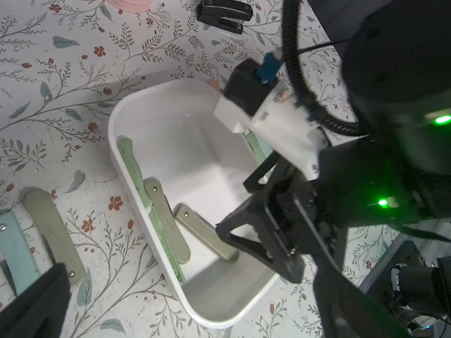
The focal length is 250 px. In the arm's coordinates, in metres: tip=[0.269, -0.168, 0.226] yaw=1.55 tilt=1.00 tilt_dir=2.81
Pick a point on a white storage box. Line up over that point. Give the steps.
White storage box: at (199, 158)
Spot straight below the gripper: (105, 268)
Offset right in the image ~ 0.113 m
Offset up in the image ~ 0.133 m
Image right, in the arm's axes = (cos(yaw), sin(yaw)) = (cos(1.55), sin(1.55)) = (0.021, 1.000)
Image up, in the arm's axes = (-sin(yaw), cos(yaw)) = (-1.000, 0.021)
Move = offset right * image right + offset up * image up = 0.113 * (0.021, 1.000) + 0.133 * (-1.000, 0.021) = (-0.131, 0.116) m
Target = tip + move = (0.269, -0.168) + (-0.131, 0.116) = (0.138, -0.052) m
Length of the move = sqrt((-0.131)**2 + 0.116**2) = 0.175 m
Lined up already (within 0.02 m)? 0.175 >= 0.02, so no
